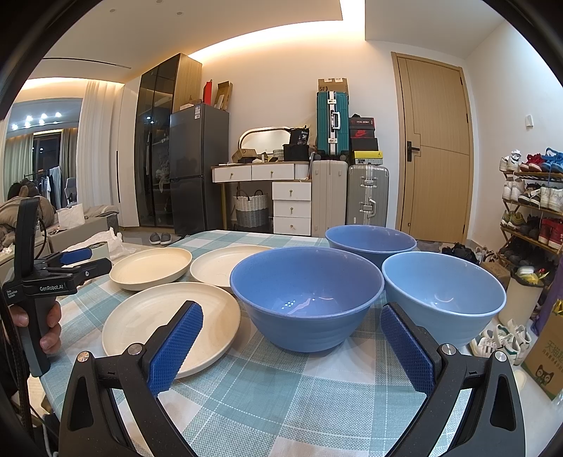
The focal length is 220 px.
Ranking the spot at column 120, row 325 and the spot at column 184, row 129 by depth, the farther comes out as the spot at column 184, row 129.
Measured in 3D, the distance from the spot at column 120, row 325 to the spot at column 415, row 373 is 0.35 m.
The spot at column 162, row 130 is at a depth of 2.18 m.
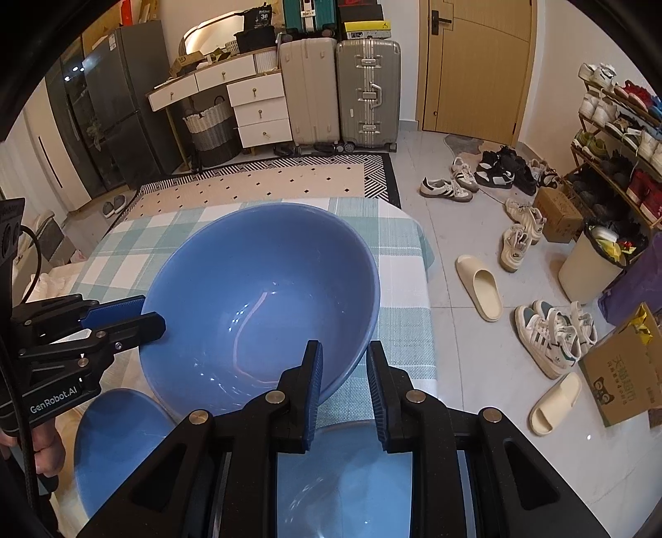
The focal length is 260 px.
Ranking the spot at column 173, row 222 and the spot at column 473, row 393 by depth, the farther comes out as the spot at column 473, row 393.
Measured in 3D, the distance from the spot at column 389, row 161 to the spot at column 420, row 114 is 0.82 m.
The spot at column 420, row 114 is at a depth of 1.71 m.
